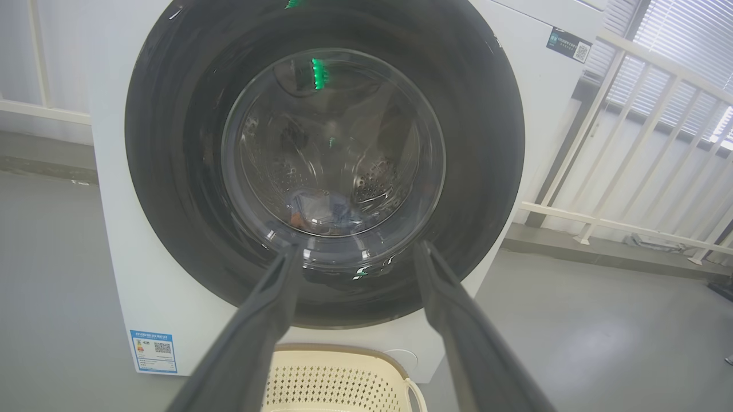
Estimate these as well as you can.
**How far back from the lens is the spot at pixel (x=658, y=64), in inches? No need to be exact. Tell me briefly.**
The spot at pixel (x=658, y=64) appears at a camera distance of 42 inches.

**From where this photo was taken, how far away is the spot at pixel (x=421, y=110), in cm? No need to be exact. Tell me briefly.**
Seen from the camera, the spot at pixel (x=421, y=110) lies at a depth of 35 centimeters.

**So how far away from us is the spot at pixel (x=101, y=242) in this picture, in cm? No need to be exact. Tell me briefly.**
The spot at pixel (x=101, y=242) has a depth from the camera of 77 centimeters.

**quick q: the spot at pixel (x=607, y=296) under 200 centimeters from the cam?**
yes

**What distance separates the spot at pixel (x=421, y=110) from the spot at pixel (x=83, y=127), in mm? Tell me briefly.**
The spot at pixel (x=421, y=110) and the spot at pixel (x=83, y=127) are 1322 millimeters apart.

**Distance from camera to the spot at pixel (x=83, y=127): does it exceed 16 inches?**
yes

